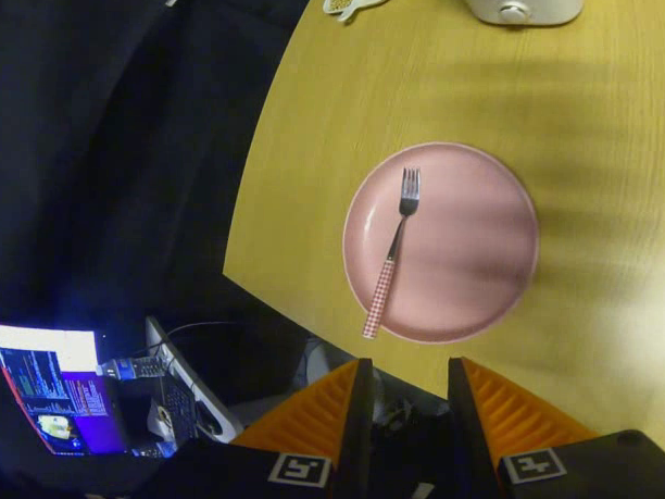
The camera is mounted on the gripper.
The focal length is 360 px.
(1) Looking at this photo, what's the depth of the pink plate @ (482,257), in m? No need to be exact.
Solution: Looks like 0.30 meters.
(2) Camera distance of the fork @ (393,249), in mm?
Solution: Around 358 millimeters.
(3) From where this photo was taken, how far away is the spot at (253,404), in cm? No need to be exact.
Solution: The camera is 117 centimeters from the spot at (253,404).
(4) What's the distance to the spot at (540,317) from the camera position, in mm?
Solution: The camera is 266 millimeters from the spot at (540,317).
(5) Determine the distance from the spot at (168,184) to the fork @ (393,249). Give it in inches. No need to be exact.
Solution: Somewhere around 32 inches.
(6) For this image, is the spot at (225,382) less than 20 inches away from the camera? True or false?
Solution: False.
